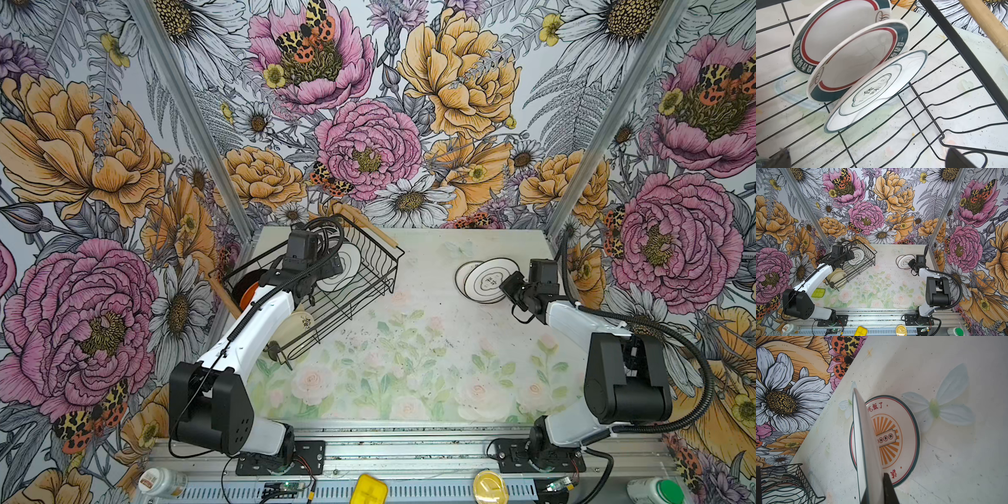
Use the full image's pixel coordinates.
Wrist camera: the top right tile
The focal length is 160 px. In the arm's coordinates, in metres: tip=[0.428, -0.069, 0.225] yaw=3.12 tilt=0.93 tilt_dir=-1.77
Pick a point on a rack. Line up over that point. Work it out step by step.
Rack: pixel (995, 31)
Spot straight below the gripper: (841, 153)
Gap right in the picture ≈ 0.159 m
Gap up in the picture ≈ 0.122 m
Picture right, in the arm's axes = (cos(yaw), sin(yaw)) = (cos(3.12), sin(3.12)) = (-1.000, 0.022)
Picture up, in the arm's axes = (-sin(yaw), cos(yaw)) = (-0.022, -1.000)
Move = gap right · picture right + gap up · picture up = 0.159 · (-1.000, 0.022) + 0.122 · (-0.022, -1.000) = (-0.162, -0.119) m
New position = tip + move = (0.428, -0.069) + (-0.162, -0.119) = (0.266, -0.188) m
Distance to move = √((-0.162)² + (-0.119)²) = 0.201 m
Lined up before moving (within 0.02 m)? 0.201 ≥ 0.02, so no
